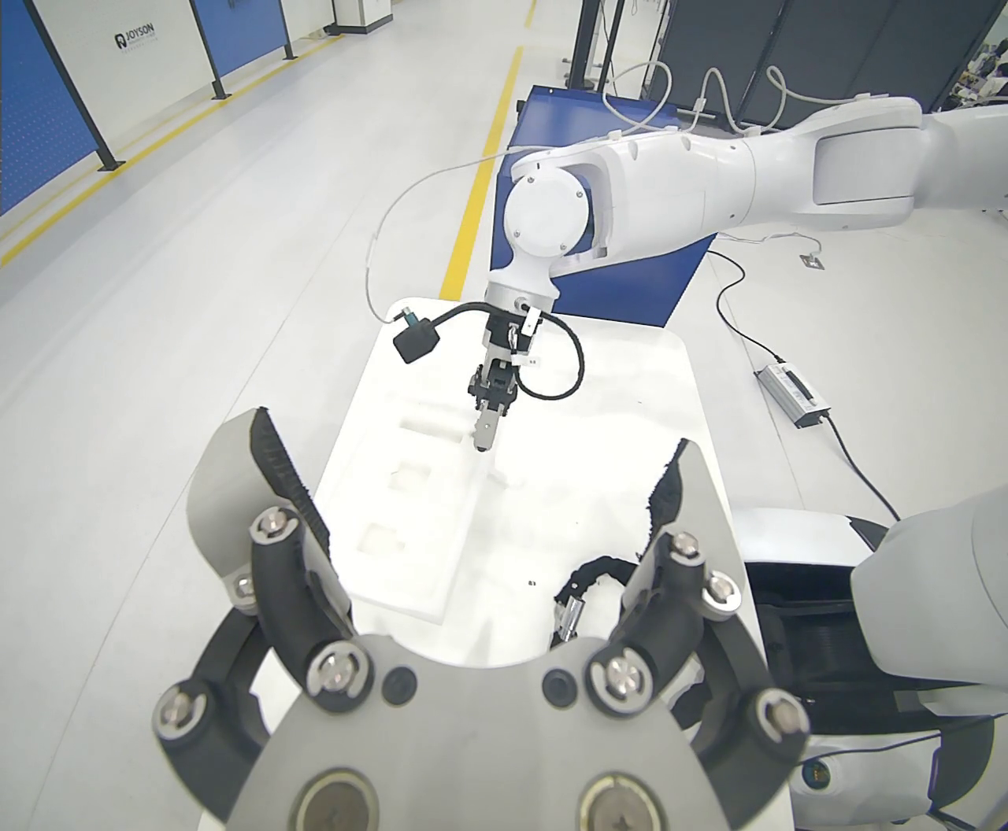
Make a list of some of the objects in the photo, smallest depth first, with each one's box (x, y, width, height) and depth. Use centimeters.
white foam tray: [324, 399, 169, 223], 48.0 cm
blue partition board: [491, 86, 222, 240], 77.7 cm
silver power adapter: [756, 362, 74, 66], 138.4 cm
black partition panel: [648, 0, 134, 113], 274.2 cm

